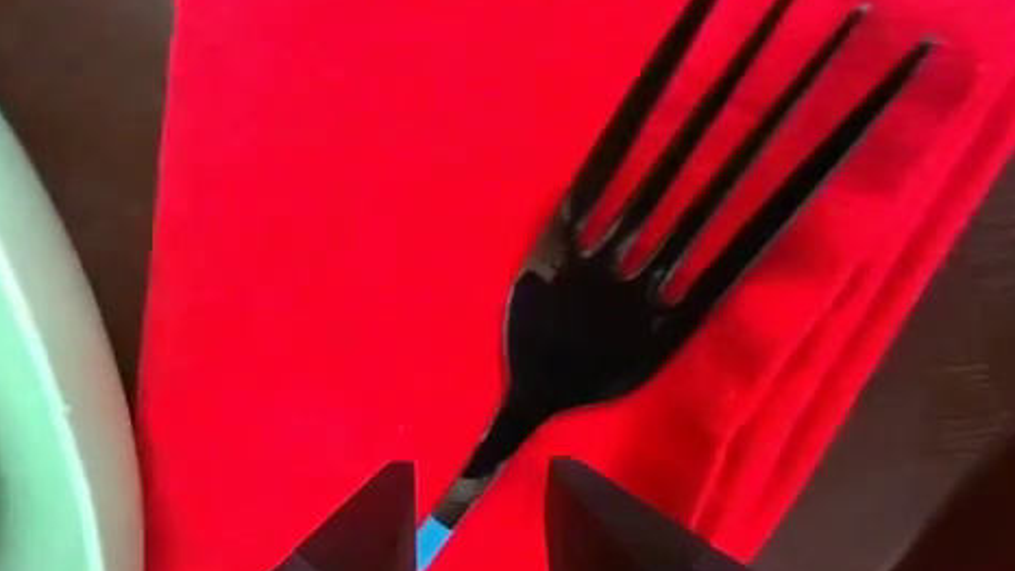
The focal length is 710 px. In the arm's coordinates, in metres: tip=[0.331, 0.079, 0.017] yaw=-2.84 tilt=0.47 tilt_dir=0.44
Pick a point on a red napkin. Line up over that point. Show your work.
Red napkin: pixel (393, 101)
Spot straight below the gripper: (509, 442)
Error right in the image ≈ -0.024 m
Error up in the image ≈ 0.054 m
Image right, in the arm's axes = (cos(yaw), sin(yaw)) = (cos(-2.84), sin(-2.84)) = (-0.955, -0.297)
Image up, in the arm's axes = (-sin(yaw), cos(yaw)) = (0.297, -0.955)
Move = error right × image right + error up × image up = -0.024 × (-0.955, -0.297) + 0.054 × (0.297, -0.955) = (0.039, -0.044) m
New position = tip + move = (0.331, 0.079) + (0.039, -0.044) = (0.370, 0.035) m
Distance to move = √(0.039² + (-0.044)²) = 0.059 m
Lined up before moving (within 0.02 m)? 0.059 ≥ 0.02, so no
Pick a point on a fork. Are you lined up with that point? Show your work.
Fork: pixel (597, 330)
Spot straight below the gripper: (509, 442)
Error right in the image ≈ 0.012 m
Error up in the image ≈ 0.022 m
Image right, in the arm's axes = (cos(yaw), sin(yaw)) = (cos(-2.84), sin(-2.84)) = (-0.955, -0.297)
Image up, in the arm's axes = (-sin(yaw), cos(yaw)) = (0.297, -0.955)
Move = error right × image right + error up × image up = 0.012 × (-0.955, -0.297) + 0.022 × (0.297, -0.955) = (-0.005, -0.025) m
New position = tip + move = (0.331, 0.079) + (-0.005, -0.025) = (0.326, 0.054) m
Distance to move = √((-0.005)² + (-0.025)²) = 0.025 m
Lined up (within 0.02 m)? 0.025 ≥ 0.02, so no
